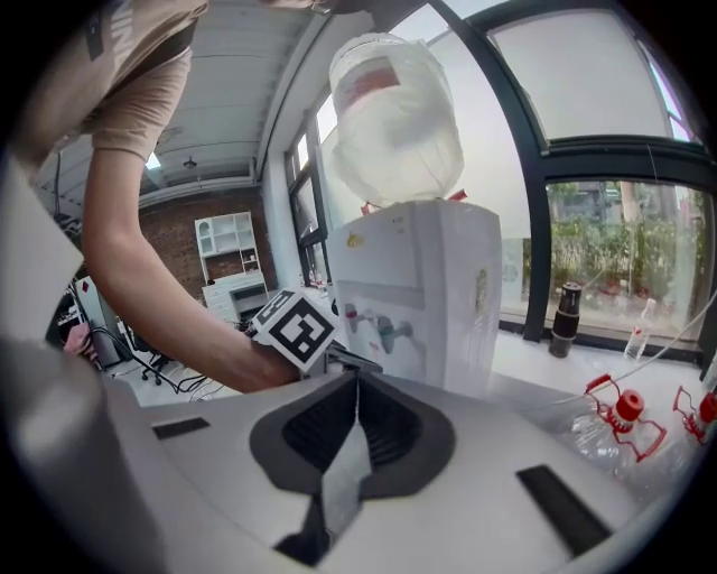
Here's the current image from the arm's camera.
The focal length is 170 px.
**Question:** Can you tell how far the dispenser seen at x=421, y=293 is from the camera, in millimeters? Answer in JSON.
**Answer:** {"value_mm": 195}

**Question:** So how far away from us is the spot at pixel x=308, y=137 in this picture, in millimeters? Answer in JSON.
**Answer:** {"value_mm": 1463}

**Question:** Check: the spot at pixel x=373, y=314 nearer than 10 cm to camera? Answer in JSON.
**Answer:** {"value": false}

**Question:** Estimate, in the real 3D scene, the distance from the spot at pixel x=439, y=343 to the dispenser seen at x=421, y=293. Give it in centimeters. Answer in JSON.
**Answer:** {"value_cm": 6.9}

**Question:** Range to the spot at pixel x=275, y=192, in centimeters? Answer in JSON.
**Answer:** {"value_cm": 215.6}

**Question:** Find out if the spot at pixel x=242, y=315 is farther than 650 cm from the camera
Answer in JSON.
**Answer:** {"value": false}

